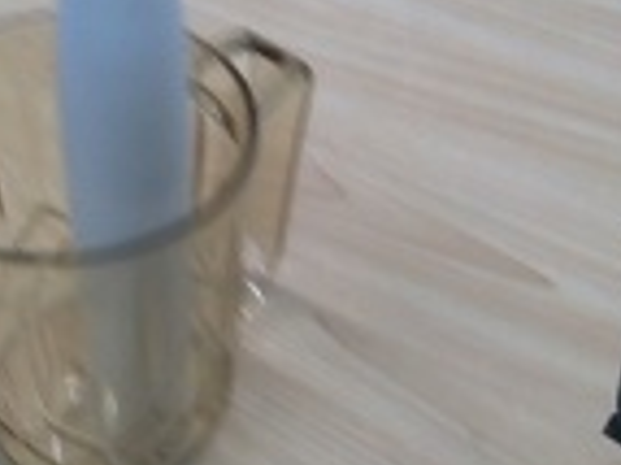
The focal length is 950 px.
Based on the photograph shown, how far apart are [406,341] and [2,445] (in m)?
0.120

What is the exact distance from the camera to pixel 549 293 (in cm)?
30.2

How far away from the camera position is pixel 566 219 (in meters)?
0.324

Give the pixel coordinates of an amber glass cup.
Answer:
(75, 345)

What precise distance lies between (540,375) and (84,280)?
0.511 ft

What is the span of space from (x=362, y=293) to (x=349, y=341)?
1.9 cm

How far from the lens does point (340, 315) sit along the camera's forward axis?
0.946ft

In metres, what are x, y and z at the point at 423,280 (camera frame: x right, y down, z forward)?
(0.034, 0.015, 0.301)

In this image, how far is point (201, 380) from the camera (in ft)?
0.724

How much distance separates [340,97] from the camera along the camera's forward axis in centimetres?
35.8

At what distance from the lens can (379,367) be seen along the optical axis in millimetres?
278

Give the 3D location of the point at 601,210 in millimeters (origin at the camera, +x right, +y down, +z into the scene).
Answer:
(96, -8, 328)

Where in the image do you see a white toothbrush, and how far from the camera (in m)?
[119,36], 0.150 m

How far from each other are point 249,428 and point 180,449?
0.028m

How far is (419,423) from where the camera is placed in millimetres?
266

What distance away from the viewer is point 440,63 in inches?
14.85
